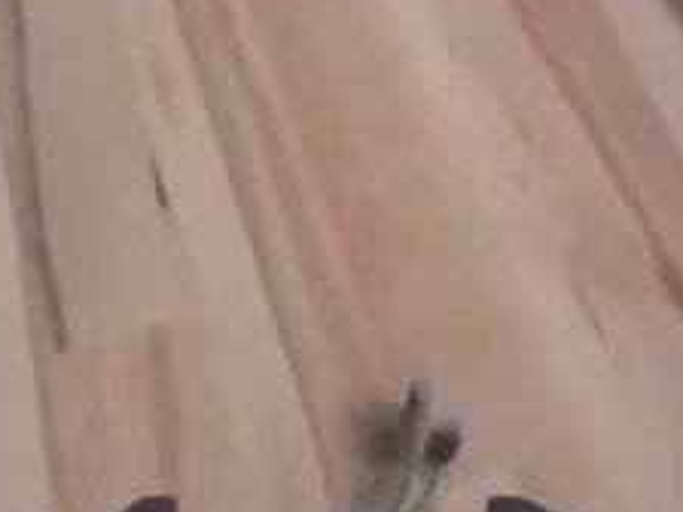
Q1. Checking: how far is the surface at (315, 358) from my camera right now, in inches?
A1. roughly 10.8in

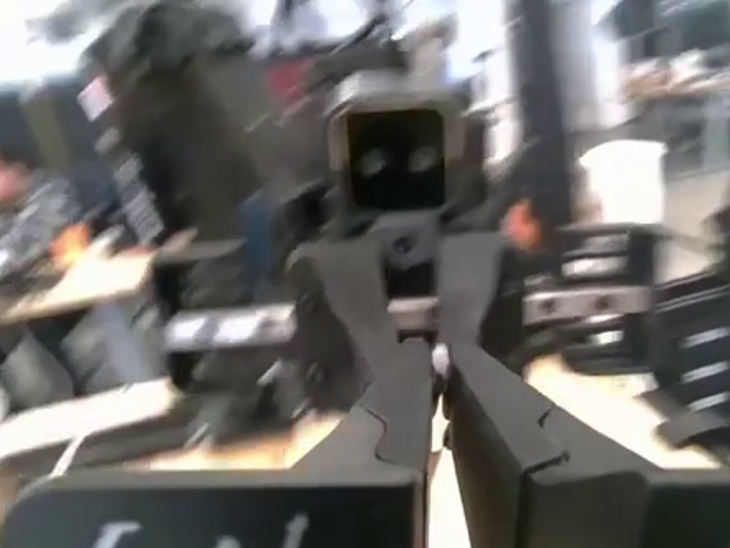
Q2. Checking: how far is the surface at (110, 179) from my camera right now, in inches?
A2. roughly 93.9in

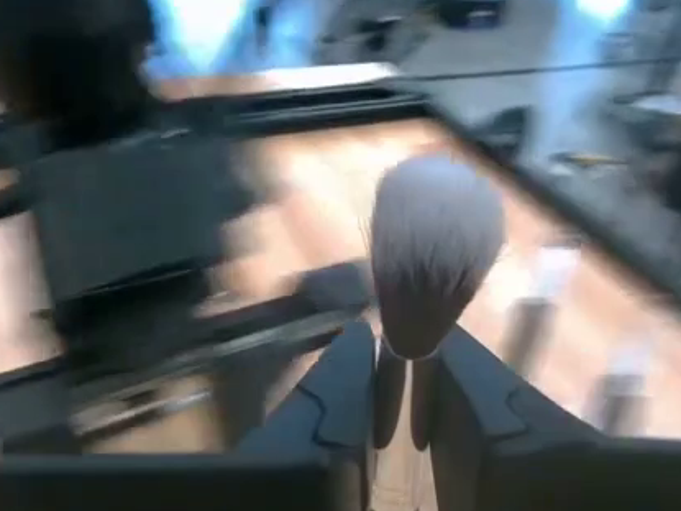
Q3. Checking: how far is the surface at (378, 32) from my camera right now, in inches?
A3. roughly 109.3in

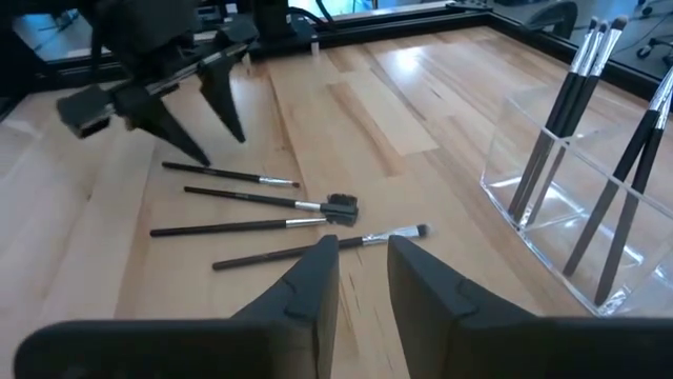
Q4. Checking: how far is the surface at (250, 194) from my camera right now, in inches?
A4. roughly 11.2in

